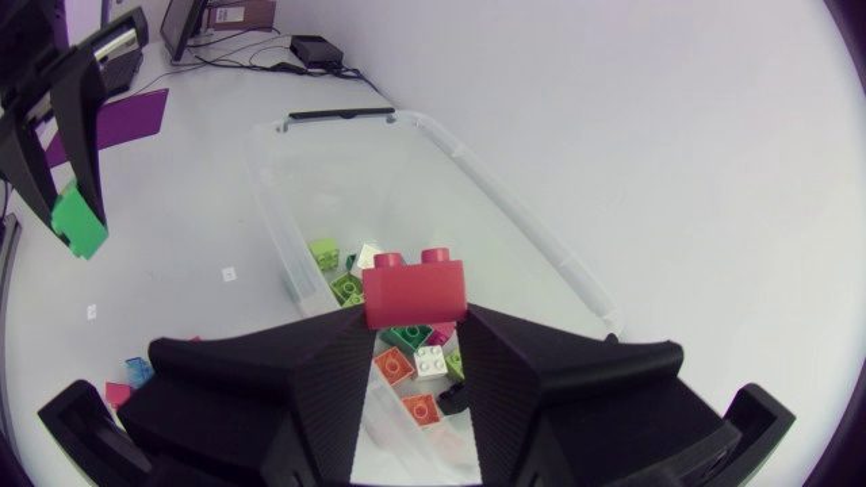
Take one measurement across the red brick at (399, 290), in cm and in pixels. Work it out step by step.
Real size ≈ 3.0 cm
Edges: (363, 293), (464, 285)
Apparent size = sqrt((464 - 363)^2 + (293 - 285)^2) = 101 px
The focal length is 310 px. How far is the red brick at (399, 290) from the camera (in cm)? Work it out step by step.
Depth = focal length * real size / apparent size = 310 * 3.0 / 101 = 9.2 cm
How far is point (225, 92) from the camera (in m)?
0.573
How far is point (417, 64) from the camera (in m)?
0.667
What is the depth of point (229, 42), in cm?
84.7
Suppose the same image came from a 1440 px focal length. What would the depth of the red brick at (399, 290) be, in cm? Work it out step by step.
Depth = focal length * real size / apparent size = 1440 * 3.0 / 101 = 42.8 cm
